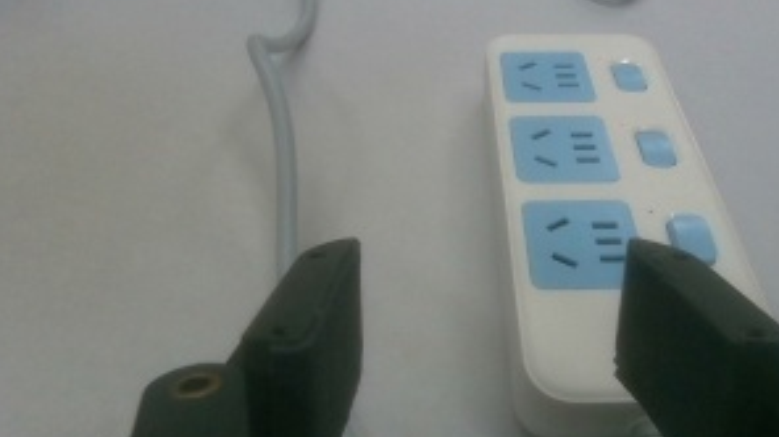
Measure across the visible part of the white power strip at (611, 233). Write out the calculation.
Physical span ≈ 7.0 cm
Edge pixels: (506, 242), (729, 225)
Apparent span = sqrt((729 - 506)^2 + (242 - 225)^2) = 224 px
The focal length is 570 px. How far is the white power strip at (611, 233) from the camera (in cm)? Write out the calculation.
Distance from the camera = focal length * physical span / apparent span = 570 * 7.0 / 224 = 17.8 cm
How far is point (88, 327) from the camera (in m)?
0.187
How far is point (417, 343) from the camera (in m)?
0.183
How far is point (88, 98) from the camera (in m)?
0.260
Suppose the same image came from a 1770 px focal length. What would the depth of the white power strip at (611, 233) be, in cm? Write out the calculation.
Distance from the camera = focal length * physical span / apparent span = 1770 * 7.0 / 224 = 55.3 cm
